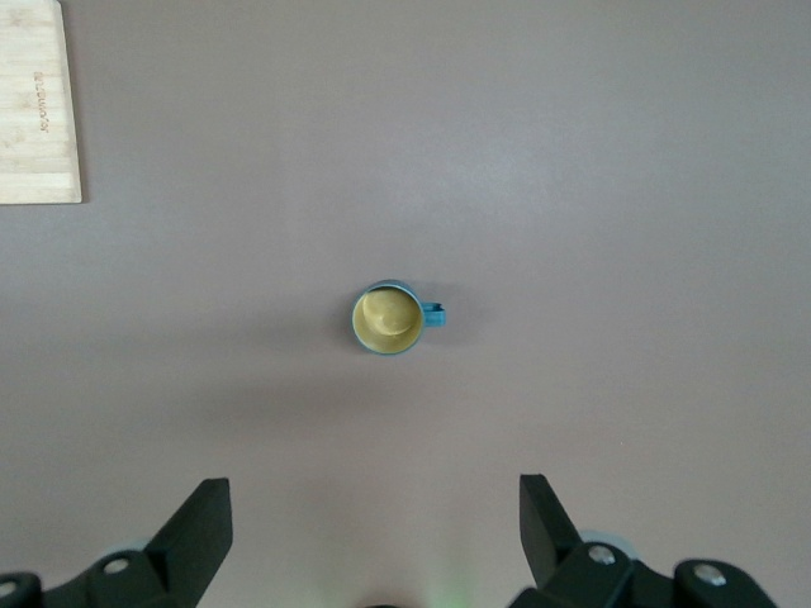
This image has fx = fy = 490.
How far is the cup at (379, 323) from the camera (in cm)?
60.3
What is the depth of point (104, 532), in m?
0.685
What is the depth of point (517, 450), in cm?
66.2
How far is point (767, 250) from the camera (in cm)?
62.1
